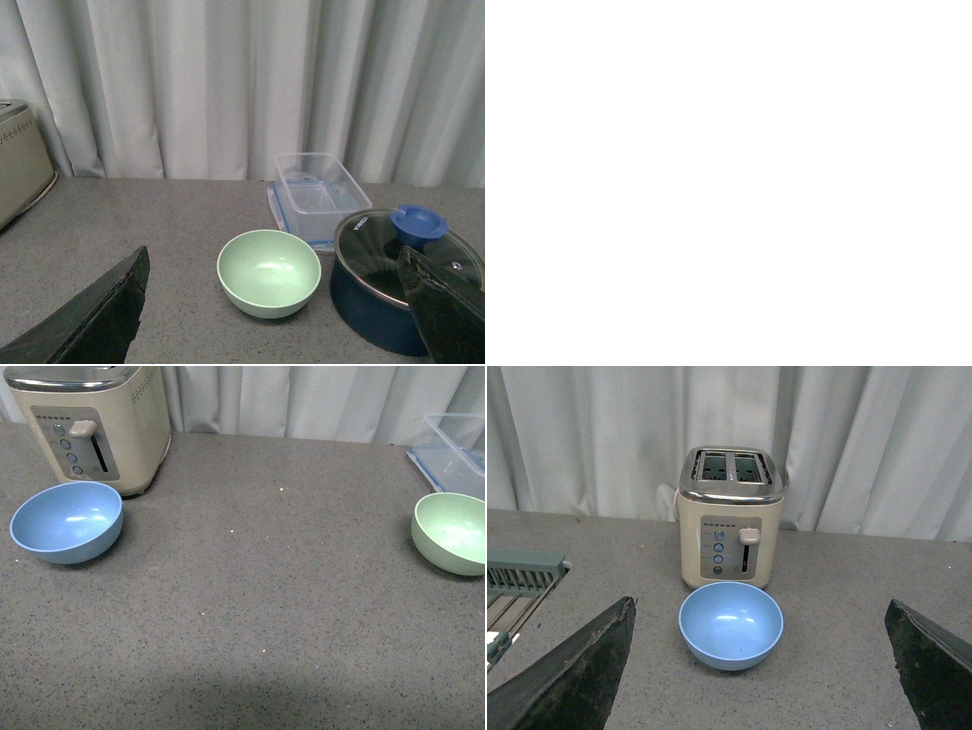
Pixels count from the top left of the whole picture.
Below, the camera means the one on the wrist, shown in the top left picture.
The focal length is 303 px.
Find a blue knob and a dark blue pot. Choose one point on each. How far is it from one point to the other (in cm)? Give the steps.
Blue knob: at (418, 223), depth: about 34.3 cm
Dark blue pot: at (379, 310), depth: about 32.4 cm
Gap across the image: about 10.7 cm
Depth gap = 34.3 - 32.4 = 1.9 cm
Straight-line distance = sqrt(gap across the image^2 + depth gap^2) = sqrt(10.7^2 + 1.9^2) = 10.9 cm
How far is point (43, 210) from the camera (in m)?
0.592
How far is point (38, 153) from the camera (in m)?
0.619
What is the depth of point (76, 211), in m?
0.588
